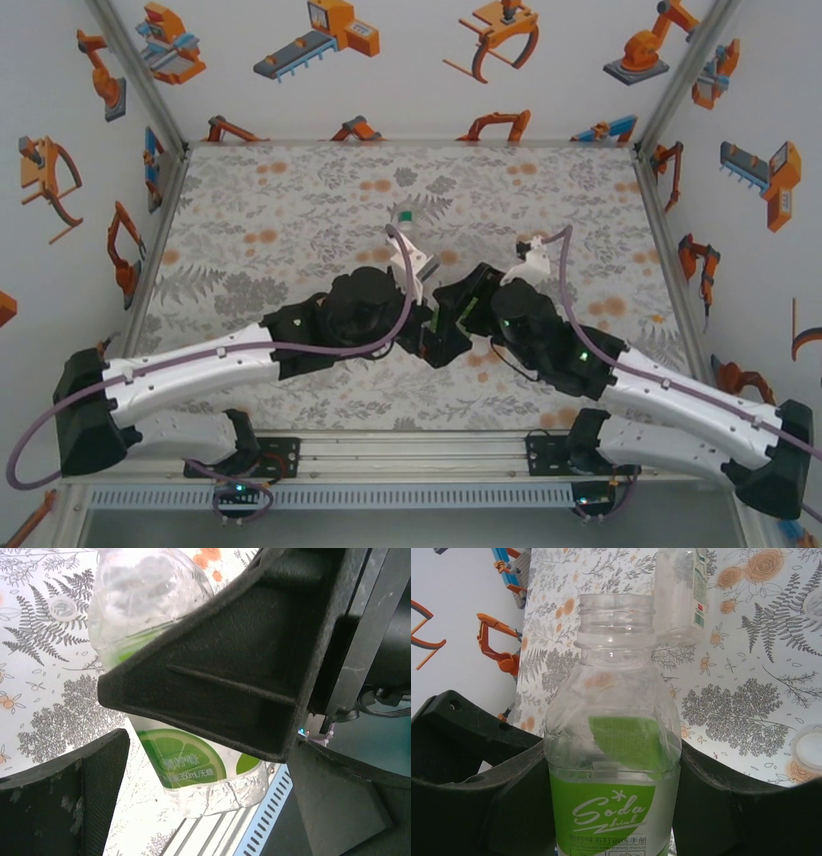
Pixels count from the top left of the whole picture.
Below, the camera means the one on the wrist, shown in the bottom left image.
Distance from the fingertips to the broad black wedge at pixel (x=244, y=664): 70 millimeters.
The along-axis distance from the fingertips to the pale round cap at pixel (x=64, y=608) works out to 227 millimeters.
